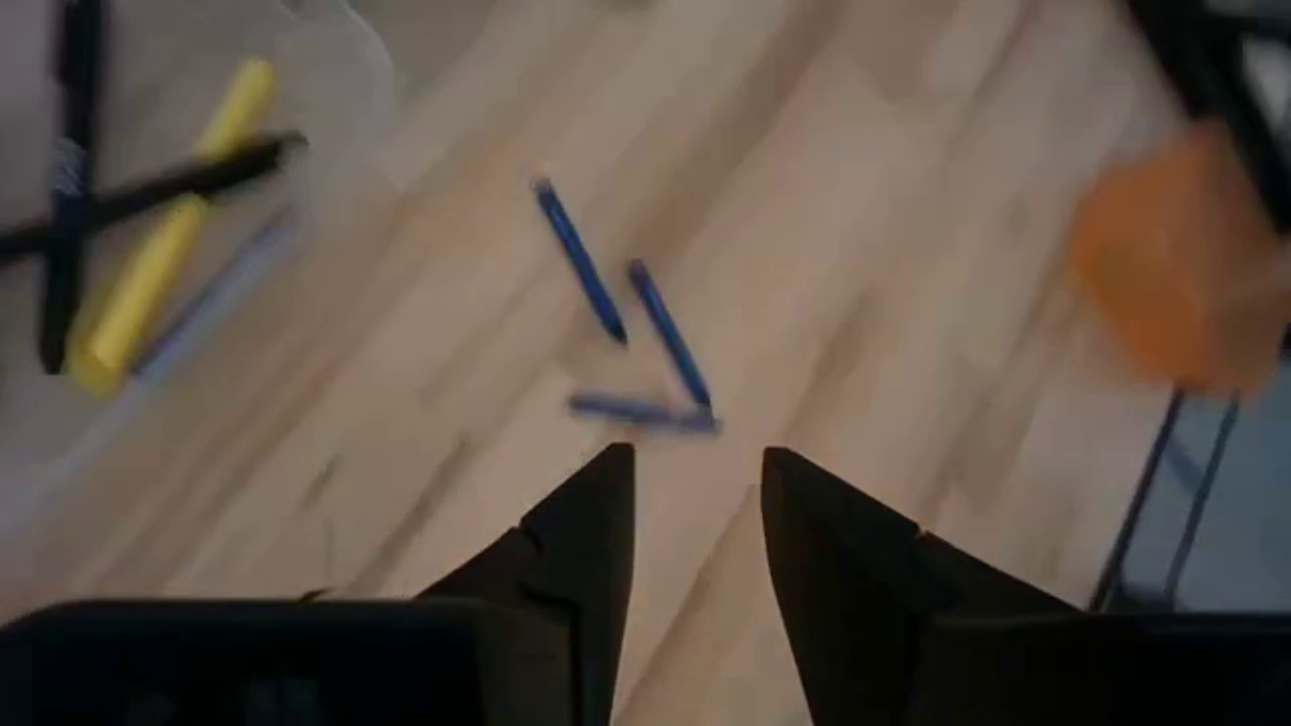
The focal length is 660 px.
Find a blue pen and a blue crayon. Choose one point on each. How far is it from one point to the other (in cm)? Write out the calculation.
Blue pen: pixel (598, 295), depth ≈ 32.2 cm
Blue crayon: pixel (634, 412), depth ≈ 33.3 cm
Offset in the image plane ≈ 6.1 cm
Depth offset = 33.3 - 32.2 = 1.1 cm
Total distance = sqrt(offset in the image plane^2 + depth offset^2) = sqrt(6.1^2 + 1.1^2) = 6.2 cm
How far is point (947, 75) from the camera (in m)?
0.441
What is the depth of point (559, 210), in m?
0.313
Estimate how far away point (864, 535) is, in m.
0.073
